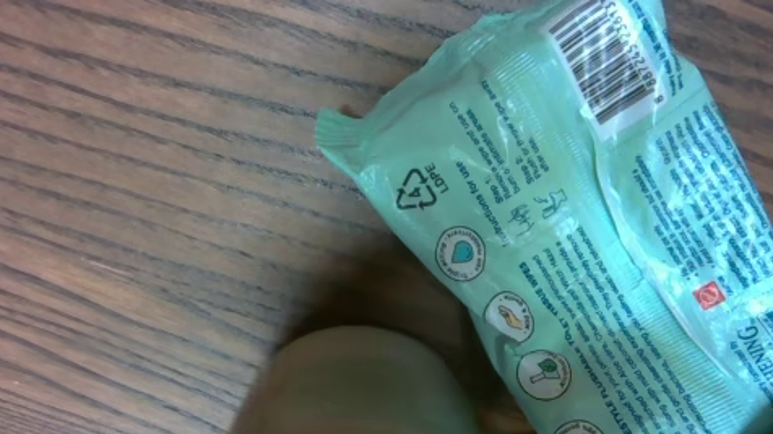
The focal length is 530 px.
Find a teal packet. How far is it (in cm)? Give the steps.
Location: (543, 161)
Edge pixels: (473, 314), (740, 160)
Size in pixels = sqrt((740 - 473)^2 + (314 - 160)^2) = 308 px
True size ≈ 6.6 cm
Depth = focal length * true size / size in pixels = 530 * 6.6 / 308 = 11.4 cm
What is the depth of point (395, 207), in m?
0.12
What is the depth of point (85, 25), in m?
0.13
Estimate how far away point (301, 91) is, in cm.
13.3
